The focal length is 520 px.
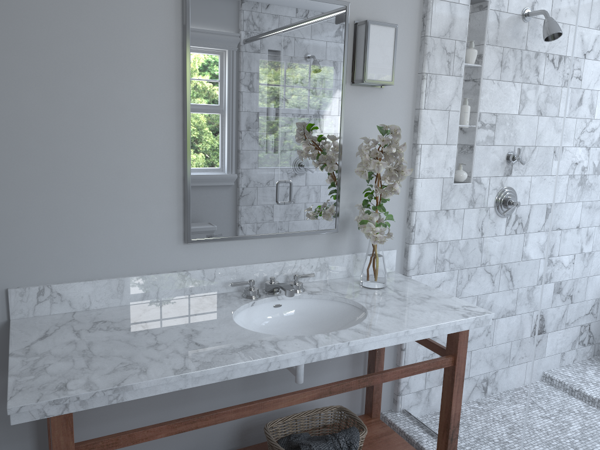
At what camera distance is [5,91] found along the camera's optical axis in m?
1.67

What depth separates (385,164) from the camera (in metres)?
2.00

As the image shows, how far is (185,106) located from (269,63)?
383 mm

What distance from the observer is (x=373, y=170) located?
83.5 inches

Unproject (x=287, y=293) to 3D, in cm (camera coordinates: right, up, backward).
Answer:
(-5, -27, -201)

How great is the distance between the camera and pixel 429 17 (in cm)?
235

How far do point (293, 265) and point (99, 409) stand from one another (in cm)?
96

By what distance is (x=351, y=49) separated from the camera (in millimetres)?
2234

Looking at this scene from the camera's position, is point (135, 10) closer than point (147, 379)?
No

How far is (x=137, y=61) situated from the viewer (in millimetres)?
1840

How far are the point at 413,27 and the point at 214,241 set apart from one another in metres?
1.32

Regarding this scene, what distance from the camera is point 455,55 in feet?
18.4

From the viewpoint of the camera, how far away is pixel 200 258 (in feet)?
6.85

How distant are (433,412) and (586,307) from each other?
1633 mm

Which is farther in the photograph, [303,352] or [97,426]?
[97,426]

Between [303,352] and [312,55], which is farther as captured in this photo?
[312,55]

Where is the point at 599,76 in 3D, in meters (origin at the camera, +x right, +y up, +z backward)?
(2.94, 1.46, -5.11)

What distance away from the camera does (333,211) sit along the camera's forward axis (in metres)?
2.31

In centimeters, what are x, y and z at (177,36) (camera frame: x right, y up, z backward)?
(-44, 68, -189)

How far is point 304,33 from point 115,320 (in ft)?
4.32

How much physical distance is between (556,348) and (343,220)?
3.08m

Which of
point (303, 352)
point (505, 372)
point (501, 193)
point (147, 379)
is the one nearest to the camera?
point (147, 379)

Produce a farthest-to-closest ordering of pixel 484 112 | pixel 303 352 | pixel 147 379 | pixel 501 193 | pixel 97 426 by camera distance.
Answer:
pixel 484 112, pixel 501 193, pixel 97 426, pixel 303 352, pixel 147 379
